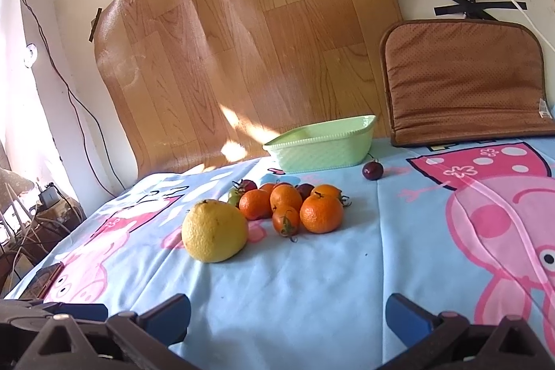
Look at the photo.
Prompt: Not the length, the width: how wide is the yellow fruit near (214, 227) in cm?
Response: 6.5

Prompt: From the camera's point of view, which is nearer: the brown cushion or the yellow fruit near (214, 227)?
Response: yellow fruit

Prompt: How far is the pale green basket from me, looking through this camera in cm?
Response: 40.3

